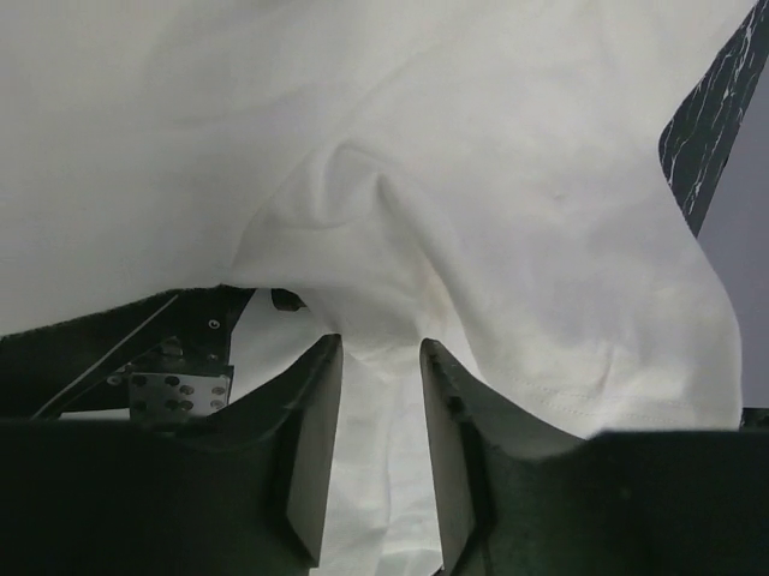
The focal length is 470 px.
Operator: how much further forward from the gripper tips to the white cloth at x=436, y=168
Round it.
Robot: Still 0.03 meters.
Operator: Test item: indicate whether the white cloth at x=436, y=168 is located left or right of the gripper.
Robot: Right, judging by the image.
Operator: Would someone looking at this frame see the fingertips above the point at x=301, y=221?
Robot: No.
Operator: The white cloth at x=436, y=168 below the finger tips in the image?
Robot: No.
